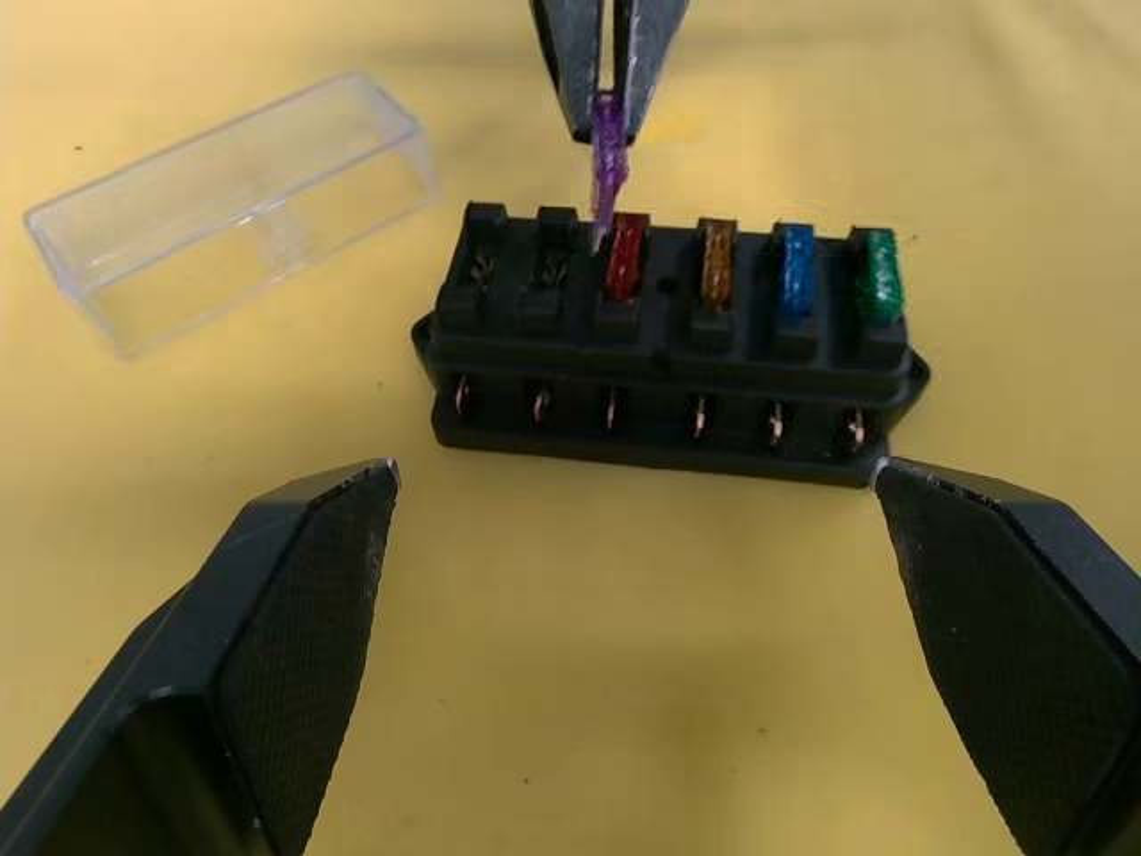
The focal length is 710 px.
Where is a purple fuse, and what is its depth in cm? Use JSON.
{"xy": [612, 168], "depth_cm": 11.0}
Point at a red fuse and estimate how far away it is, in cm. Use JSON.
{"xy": [624, 271], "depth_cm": 14.3}
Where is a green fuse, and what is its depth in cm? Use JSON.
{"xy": [881, 286], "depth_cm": 13.7}
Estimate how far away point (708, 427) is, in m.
0.151
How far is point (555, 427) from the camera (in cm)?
15.5
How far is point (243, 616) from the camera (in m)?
0.061
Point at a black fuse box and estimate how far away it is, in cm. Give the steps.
Pixel: (544, 366)
Opposite edges: (426, 316), (925, 364)
Size in the image = √((925 - 426)² + (364 - 316)²) = 501 px
True size ≈ 11.2 cm
Distance = focal length × true size / size in the image = 710 × 11.2 / 501 = 15.9 cm
